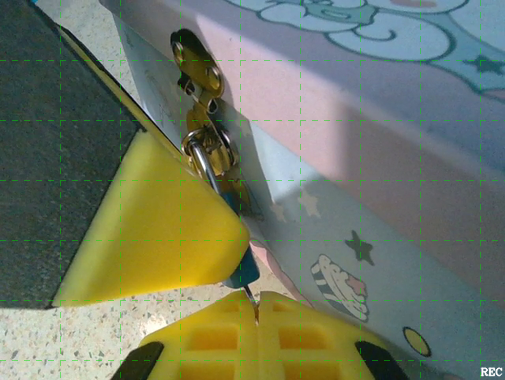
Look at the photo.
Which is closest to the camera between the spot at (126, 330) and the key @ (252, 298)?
the key @ (252, 298)
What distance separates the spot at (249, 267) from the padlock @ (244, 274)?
roughly 0.2 cm
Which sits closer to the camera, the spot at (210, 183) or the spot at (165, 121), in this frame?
the spot at (210, 183)
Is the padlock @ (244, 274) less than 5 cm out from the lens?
no
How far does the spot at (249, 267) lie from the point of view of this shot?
roughly 8.0 cm
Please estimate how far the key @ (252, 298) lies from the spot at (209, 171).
roughly 3.7 cm
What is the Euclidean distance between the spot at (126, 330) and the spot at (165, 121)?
roughly 12.1 cm
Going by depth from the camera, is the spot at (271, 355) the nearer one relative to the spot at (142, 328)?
yes
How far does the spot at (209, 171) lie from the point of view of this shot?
roughly 8.1 cm
